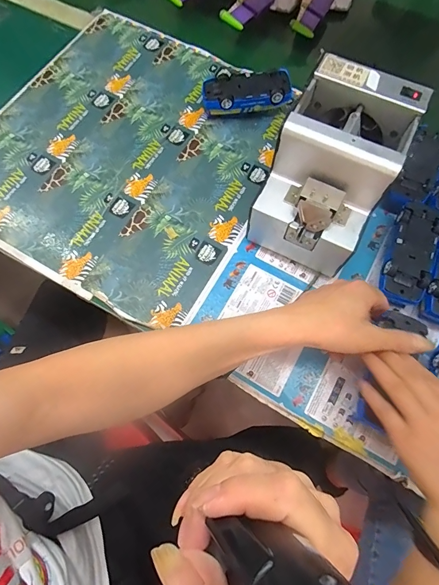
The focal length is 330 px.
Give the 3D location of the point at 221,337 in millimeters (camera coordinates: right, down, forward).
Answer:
(2, 43, 319)

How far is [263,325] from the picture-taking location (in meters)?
0.318

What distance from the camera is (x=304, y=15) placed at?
1.852ft

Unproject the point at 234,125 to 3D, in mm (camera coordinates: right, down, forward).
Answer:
(23, -260, 519)

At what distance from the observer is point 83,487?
0.447 metres

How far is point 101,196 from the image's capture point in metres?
0.476

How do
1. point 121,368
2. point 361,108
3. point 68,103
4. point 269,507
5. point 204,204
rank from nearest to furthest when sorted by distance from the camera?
point 269,507
point 121,368
point 361,108
point 204,204
point 68,103

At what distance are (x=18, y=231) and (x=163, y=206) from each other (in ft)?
0.665

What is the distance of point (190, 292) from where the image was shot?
0.430 m

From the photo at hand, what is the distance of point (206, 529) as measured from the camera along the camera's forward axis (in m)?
0.167

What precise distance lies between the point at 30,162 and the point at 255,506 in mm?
542

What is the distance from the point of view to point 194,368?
12.58 inches

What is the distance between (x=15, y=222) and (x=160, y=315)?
0.820 feet

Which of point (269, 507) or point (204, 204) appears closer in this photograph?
point (269, 507)

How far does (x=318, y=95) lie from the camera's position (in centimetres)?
37.5

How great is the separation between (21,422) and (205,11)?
2.672 ft

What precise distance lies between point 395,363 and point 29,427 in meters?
0.338

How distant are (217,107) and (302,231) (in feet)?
0.836

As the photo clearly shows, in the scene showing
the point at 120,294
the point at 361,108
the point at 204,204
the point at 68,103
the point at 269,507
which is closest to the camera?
the point at 269,507

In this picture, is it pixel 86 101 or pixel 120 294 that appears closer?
pixel 120 294

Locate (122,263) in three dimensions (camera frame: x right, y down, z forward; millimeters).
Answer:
(-130, -39, 444)

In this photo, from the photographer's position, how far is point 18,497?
15.36 inches
